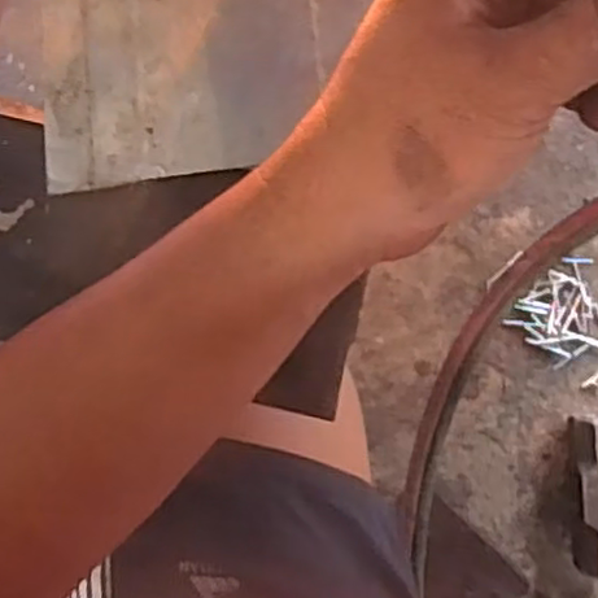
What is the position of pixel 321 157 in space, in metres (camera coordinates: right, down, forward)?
(0.007, -0.046, 0.263)

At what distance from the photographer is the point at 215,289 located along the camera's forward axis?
279mm

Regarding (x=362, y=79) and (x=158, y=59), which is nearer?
(x=362, y=79)

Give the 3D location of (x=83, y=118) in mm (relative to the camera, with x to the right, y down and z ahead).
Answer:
(-93, -78, 344)

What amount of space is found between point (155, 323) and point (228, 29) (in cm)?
14.2

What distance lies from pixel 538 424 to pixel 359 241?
2.117 feet

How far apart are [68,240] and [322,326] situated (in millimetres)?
116

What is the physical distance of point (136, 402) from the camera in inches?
11.49

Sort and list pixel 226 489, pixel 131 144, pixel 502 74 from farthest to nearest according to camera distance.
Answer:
1. pixel 226 489
2. pixel 131 144
3. pixel 502 74

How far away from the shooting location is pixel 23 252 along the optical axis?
0.354 metres

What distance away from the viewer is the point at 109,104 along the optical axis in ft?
1.134

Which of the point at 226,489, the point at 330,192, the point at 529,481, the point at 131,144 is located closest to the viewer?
the point at 330,192

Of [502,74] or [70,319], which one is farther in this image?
[70,319]

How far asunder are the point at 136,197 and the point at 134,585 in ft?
0.740

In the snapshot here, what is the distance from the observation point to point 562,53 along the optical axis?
23.5 centimetres

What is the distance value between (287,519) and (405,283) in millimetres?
432

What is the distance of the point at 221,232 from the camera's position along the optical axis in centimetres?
27.7

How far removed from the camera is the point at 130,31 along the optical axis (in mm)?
346

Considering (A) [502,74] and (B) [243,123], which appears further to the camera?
(B) [243,123]

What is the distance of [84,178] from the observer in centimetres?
34.3

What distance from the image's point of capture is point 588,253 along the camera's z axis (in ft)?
2.829

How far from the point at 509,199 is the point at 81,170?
0.601 metres

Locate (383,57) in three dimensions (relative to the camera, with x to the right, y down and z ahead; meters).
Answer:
(0.026, -0.075, 0.252)
